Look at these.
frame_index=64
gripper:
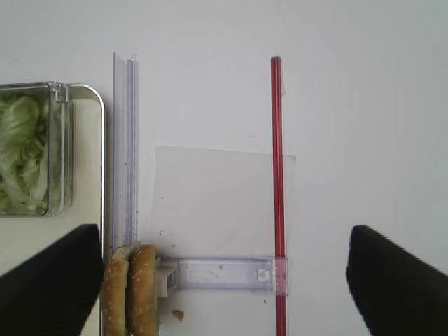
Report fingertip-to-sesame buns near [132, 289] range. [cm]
~21.2 cm
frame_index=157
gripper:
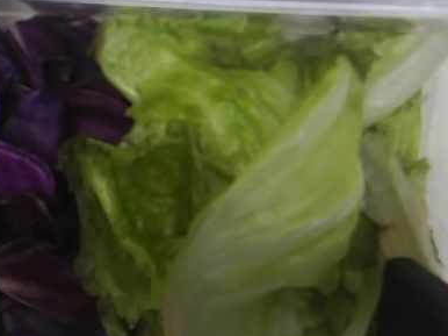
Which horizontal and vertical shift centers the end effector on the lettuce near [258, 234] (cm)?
right 1.3 cm, up 1.9 cm
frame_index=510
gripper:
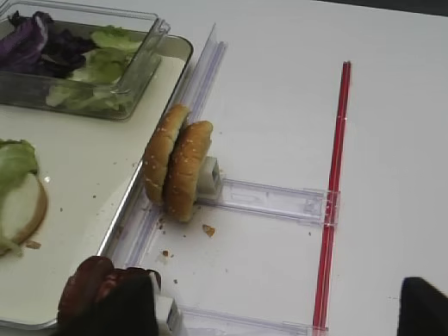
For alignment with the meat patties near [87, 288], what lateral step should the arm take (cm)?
left 12.2 cm
